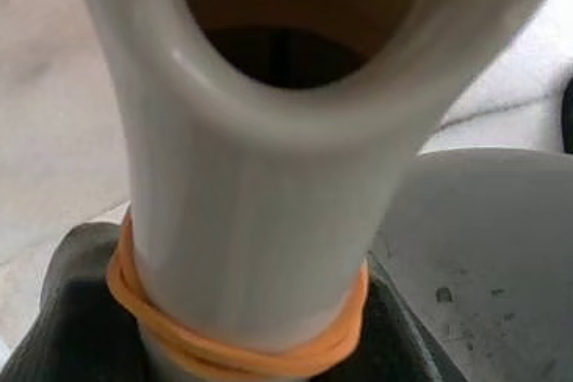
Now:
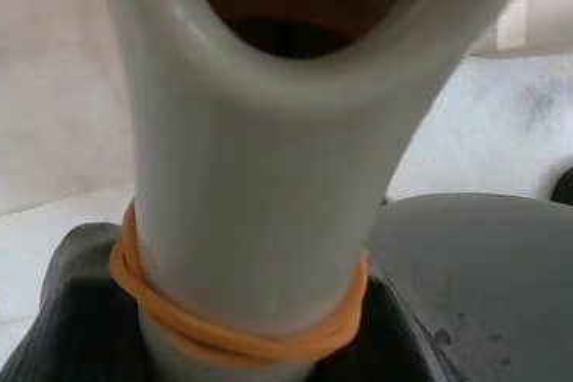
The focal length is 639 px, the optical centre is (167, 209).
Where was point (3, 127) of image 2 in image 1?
[78, 125]
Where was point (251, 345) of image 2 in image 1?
moved
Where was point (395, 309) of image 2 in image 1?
on the gripper
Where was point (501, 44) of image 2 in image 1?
out of view
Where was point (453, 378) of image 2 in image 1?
on the gripper
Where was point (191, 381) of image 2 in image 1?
on the gripper
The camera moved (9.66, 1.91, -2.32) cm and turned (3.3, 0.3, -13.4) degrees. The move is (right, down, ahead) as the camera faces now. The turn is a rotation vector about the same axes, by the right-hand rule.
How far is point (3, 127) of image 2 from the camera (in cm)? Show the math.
Same point in image 1: (78, 125)
Lens distortion: small
With the camera's turn undone = (78, 125) rotated by (-3.3, -0.3, 13.4) degrees = (93, 143)
Shift in x = 93 - 3 = 90 px
Pixels from centre = 93 - 167 = -74 px
Depth = (focal length * move right - pixels from centre * move ahead) / shift = (639 * 9.66 - (-74) * (-2.32)) / 90 = (6172.74 - 171.68) / 90 = 6001.06 / 90 = 66.7 cm
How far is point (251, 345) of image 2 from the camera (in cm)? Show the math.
Same point in image 1: it moved, so can't triangulate
Estimated depth: about 6.0 cm
